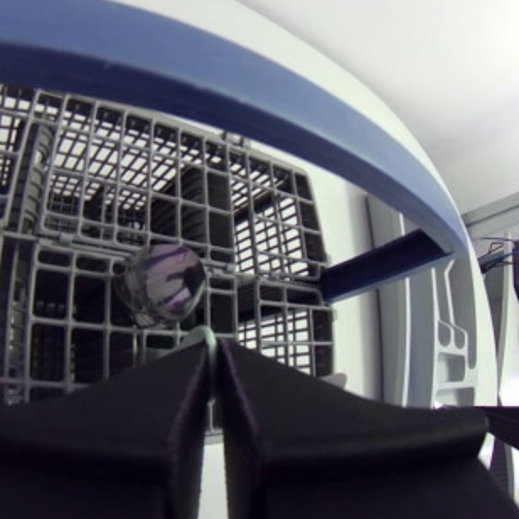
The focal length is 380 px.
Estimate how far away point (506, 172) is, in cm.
94.0
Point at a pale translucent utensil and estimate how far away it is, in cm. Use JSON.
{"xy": [165, 287], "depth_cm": 12.1}
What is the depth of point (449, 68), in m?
0.610
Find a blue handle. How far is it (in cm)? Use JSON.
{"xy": [194, 78], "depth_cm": 5.4}
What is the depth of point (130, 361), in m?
0.136
